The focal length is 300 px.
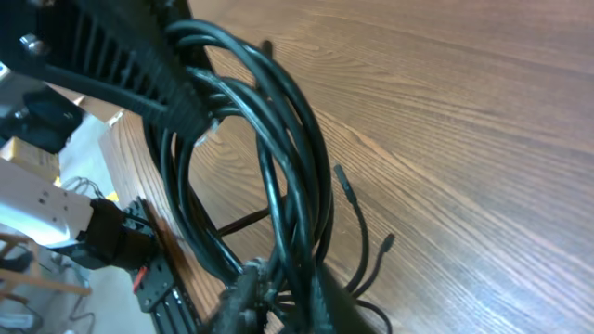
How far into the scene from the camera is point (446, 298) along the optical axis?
0.32 m

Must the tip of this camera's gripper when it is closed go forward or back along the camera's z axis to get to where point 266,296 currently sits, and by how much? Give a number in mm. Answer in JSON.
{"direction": "back", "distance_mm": 23}

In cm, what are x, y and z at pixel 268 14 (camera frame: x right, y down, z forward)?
(-6.9, -41.0, 81.4)

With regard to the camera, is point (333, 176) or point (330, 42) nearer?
point (333, 176)

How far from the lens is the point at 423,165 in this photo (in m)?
0.40

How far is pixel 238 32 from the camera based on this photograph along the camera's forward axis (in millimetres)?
838

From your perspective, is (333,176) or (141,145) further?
(141,145)

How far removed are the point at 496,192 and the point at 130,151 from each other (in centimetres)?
77.9

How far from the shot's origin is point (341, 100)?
0.53 metres

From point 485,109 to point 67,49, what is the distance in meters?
0.45

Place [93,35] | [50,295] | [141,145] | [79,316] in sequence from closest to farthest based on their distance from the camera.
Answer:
[93,35]
[141,145]
[79,316]
[50,295]

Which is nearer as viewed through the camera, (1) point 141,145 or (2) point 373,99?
(2) point 373,99

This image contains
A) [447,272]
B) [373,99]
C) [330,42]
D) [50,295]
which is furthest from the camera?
[50,295]

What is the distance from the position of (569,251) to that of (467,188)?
108mm

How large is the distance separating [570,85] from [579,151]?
96 mm

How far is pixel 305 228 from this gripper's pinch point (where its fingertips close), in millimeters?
15

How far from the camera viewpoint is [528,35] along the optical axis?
43.1cm

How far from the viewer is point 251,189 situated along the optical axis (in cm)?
51.8

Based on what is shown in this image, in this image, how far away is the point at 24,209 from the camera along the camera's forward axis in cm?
33.2

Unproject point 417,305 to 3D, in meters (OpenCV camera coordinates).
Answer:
(0.134, 0.152, 0.326)

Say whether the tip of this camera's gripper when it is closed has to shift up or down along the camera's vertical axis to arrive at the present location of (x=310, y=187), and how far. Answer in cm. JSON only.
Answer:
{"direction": "up", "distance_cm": 2.7}

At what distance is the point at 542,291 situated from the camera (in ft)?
0.94

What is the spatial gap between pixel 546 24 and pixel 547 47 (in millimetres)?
47

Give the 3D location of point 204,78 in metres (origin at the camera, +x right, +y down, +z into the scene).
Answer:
(-0.032, -0.031, 0.107)

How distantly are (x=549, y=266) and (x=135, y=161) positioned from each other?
782 mm

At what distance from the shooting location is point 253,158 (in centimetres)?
55.6

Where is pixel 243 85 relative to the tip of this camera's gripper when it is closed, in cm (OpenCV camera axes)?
(-1.7, -6.2, 0.7)
